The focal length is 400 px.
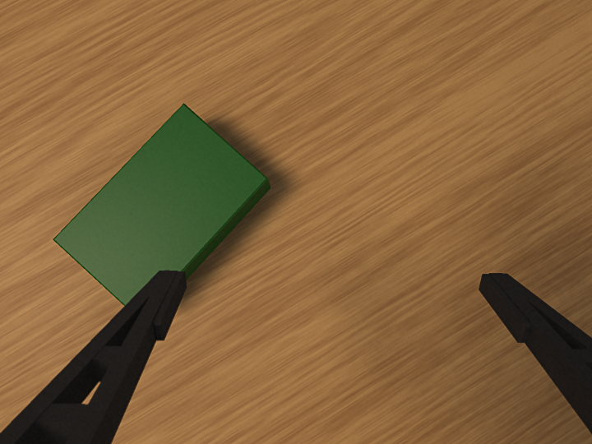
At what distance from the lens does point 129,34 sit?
20.4cm

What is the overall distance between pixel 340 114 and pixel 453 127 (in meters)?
0.06

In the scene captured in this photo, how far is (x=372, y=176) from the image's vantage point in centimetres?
20.1

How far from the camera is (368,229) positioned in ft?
0.65

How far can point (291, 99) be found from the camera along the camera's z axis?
204 millimetres

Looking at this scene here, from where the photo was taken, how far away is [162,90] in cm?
20.2

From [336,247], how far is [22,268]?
0.15m

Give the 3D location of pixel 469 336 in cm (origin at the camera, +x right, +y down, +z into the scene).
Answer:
(8.4, 5.5, 19.6)

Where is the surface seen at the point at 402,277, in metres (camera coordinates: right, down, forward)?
(0.052, 0.027, 0.197)

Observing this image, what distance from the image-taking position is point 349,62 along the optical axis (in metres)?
0.21

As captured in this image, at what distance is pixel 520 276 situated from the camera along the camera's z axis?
19.9 centimetres

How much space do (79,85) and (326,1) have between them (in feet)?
0.43

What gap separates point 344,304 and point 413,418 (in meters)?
0.06

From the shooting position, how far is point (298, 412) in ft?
0.63

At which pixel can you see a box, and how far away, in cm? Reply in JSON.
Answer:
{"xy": [164, 207], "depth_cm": 17.1}
